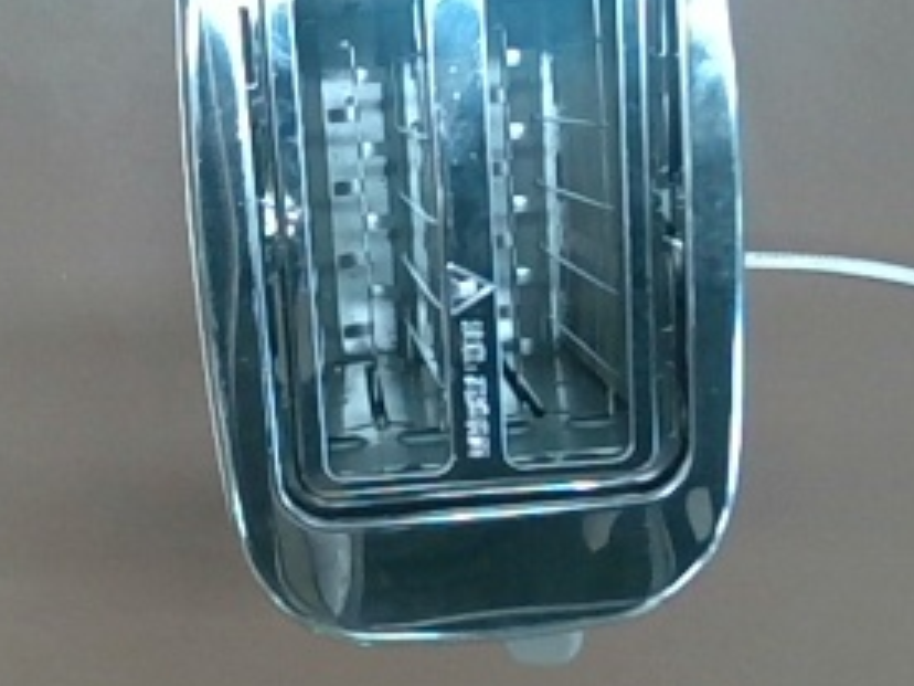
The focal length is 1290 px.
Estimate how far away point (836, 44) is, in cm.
52.9
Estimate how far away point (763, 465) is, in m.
0.559
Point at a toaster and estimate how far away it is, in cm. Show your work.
Location: (458, 197)
Edge pixels: (189, 225), (738, 194)
Apparent size = √((738 - 189)² + (225 - 194)²) = 550 px
True size ≈ 15.5 cm
Depth = focal length × true size / apparent size = 1290 × 15.5 / 550 = 36.4 cm
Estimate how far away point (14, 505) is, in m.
0.562
